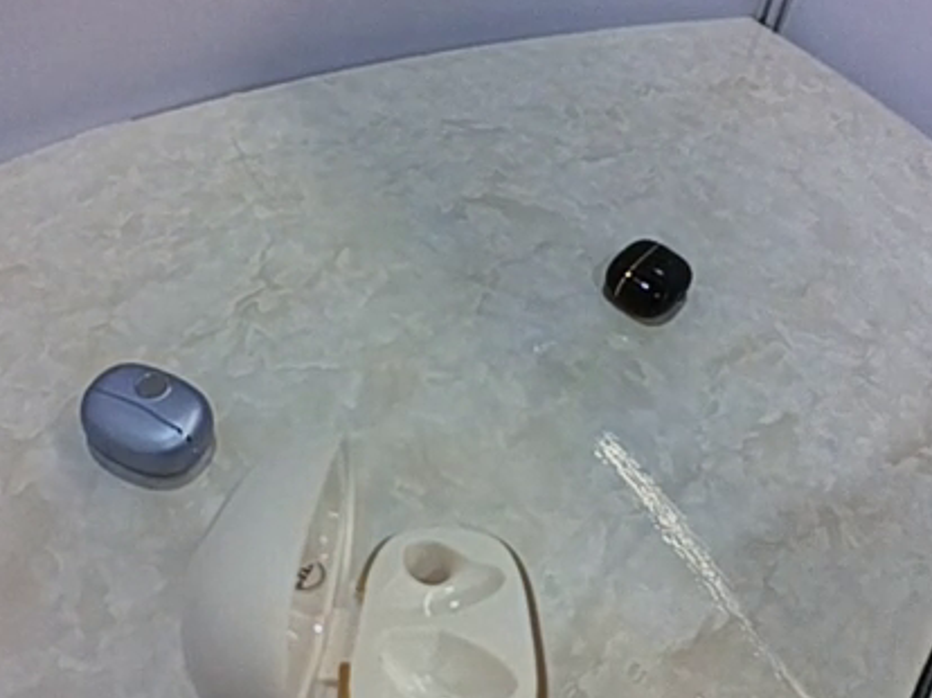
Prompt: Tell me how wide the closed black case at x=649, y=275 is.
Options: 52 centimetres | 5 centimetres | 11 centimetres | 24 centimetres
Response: 5 centimetres

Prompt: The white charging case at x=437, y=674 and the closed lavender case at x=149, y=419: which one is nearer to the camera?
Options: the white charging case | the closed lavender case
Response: the white charging case

